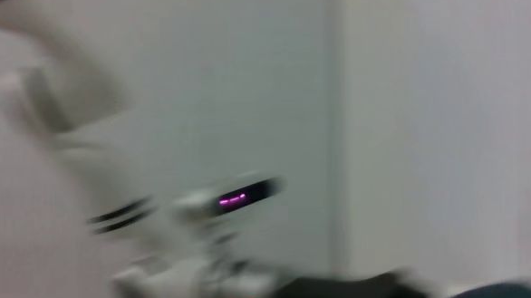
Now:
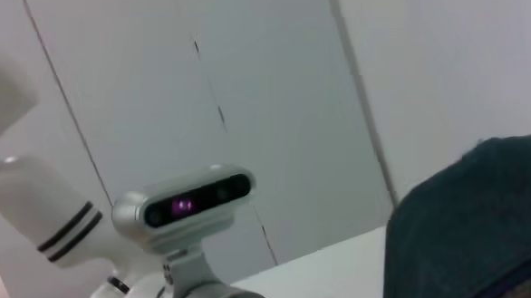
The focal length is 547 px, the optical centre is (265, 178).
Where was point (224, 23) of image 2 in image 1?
[257, 58]
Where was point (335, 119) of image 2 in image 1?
[322, 171]
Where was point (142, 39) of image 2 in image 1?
[182, 46]
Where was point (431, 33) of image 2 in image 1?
[430, 135]
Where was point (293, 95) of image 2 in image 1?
[293, 139]
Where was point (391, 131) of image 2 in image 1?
[366, 199]
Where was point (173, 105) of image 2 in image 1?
[187, 111]
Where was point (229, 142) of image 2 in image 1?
[225, 160]
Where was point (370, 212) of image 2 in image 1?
[324, 261]
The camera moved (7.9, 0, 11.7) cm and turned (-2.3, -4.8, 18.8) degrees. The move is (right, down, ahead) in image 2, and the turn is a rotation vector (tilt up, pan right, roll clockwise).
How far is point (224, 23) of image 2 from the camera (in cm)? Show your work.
Same point in image 1: (257, 58)
Lens distortion: small
With the camera's turn undone = (257, 58) rotated by (2.3, 4.8, -18.8) degrees = (260, 37)
Parallax in x = 260 − 224 = 36 px
Pixels from centre = 260 − 265 = -5 px
Depth = (focal length × move right − pixels from centre × move ahead) ÷ parallax = (547 × 7.9 − (-5) × 11.7) ÷ 36 = (4321.3 − (-58.5)) ÷ 36 = 4379.8 ÷ 36 = 121.7 cm
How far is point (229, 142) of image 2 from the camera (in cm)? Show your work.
Same point in image 1: (225, 160)
Lens distortion: small
With the camera's turn undone = (225, 160) rotated by (2.3, 4.8, -18.8) degrees = (263, 145)
Parallax in x = 263 − 229 = 34 px
Pixels from centre = 263 − 265 = -2 px
Depth = (focal length × move right − pixels from centre × move ahead) ÷ parallax = (547 × 7.9 − (-2) × 11.7) ÷ 34 = (4321.3 − (-23.4)) ÷ 34 = 4344.7 ÷ 34 = 127.8 cm
